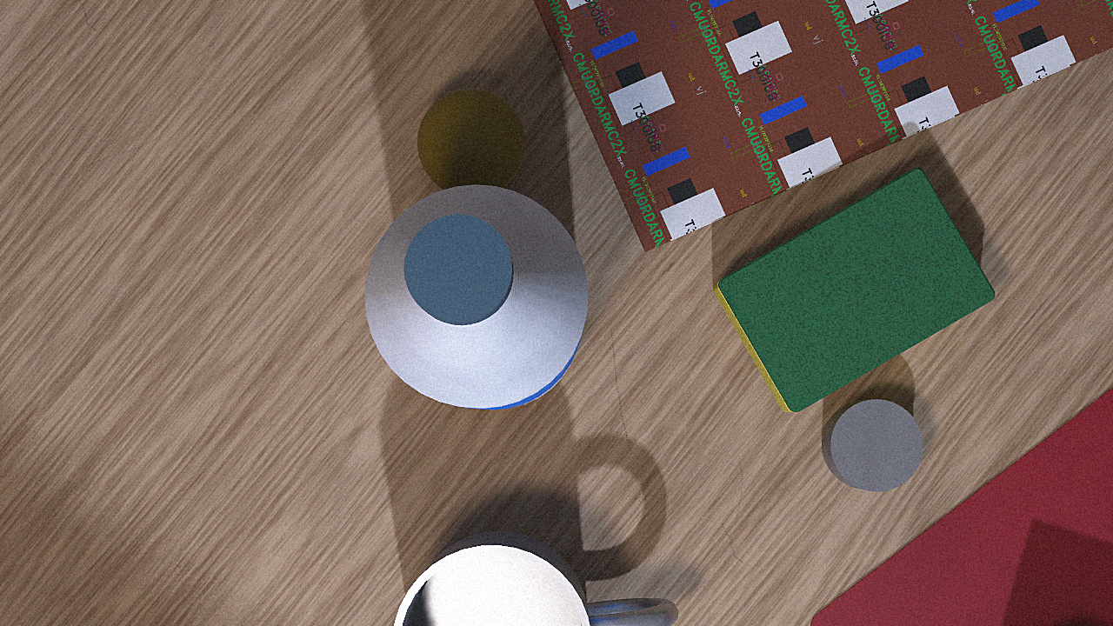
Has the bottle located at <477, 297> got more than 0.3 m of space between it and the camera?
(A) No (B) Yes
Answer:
(B) Yes
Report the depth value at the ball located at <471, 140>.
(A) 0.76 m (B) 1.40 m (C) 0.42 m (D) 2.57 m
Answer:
(A) 0.76 m
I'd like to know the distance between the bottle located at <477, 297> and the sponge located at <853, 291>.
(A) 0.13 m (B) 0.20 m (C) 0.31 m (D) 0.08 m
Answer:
(C) 0.31 m
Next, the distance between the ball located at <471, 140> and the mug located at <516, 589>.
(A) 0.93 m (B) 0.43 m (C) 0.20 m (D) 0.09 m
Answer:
(C) 0.20 m
